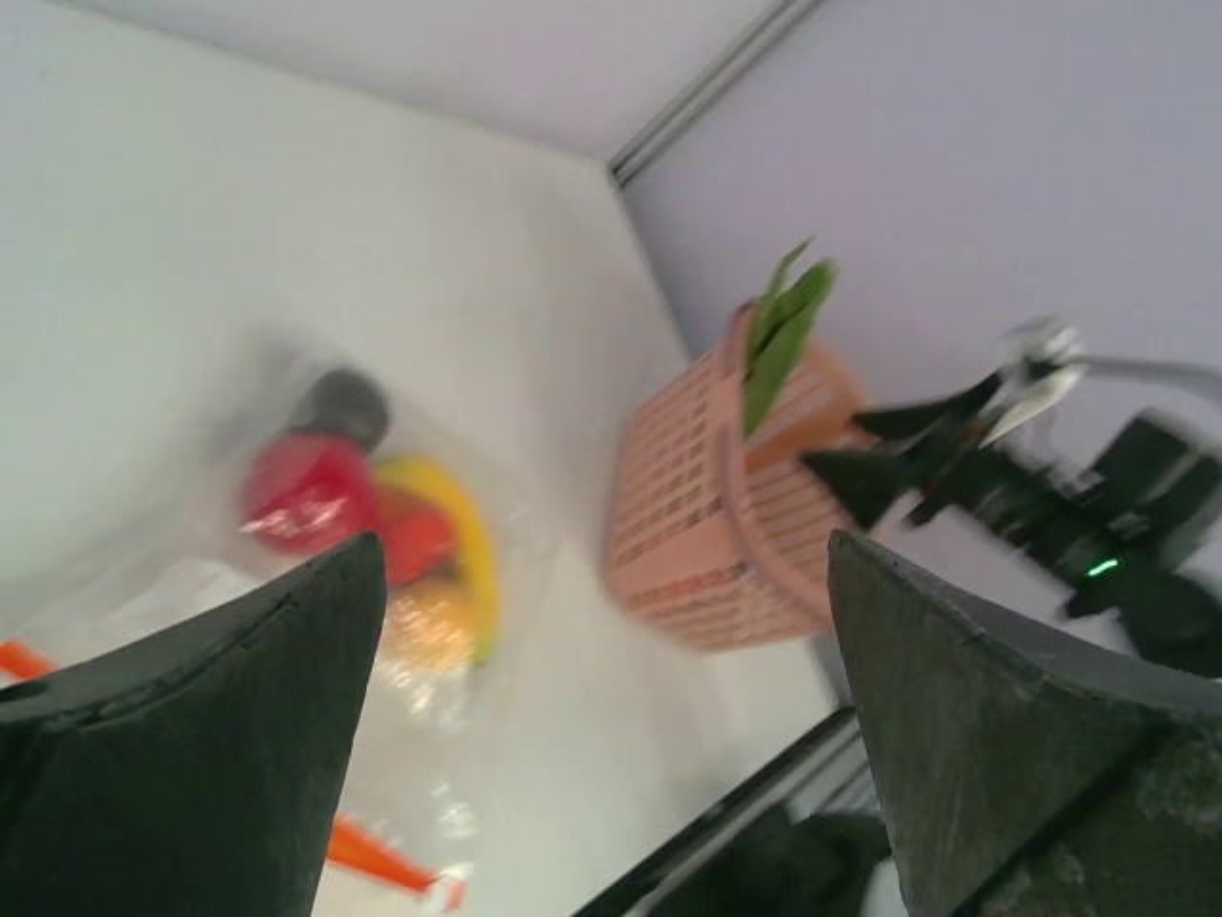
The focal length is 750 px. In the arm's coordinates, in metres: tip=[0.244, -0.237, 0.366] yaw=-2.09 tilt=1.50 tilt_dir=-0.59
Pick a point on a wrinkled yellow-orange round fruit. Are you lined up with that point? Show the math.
Wrinkled yellow-orange round fruit: at (430, 629)
Where the gripper would land if lowered straight down: (137, 796)
Offset right in the image ≈ 0.124 m
Offset up in the image ≈ 0.107 m
Image right, in the arm's axes = (cos(yaw), sin(yaw)) = (cos(-2.09), sin(-2.09)) = (-0.496, -0.868)
Image up, in the arm's axes = (-sin(yaw), cos(yaw)) = (0.868, -0.496)
Move = offset right × image right + offset up × image up = 0.124 × (-0.496, -0.868) + 0.107 × (0.868, -0.496) = (0.031, -0.161) m
Goal = tip + move = (0.244, -0.237) + (0.031, -0.161) = (0.275, -0.398) m
Distance to move = √(0.031² + (-0.161)²) = 0.164 m
Lined up (within 0.02 m)? 0.164 ≥ 0.02, so no
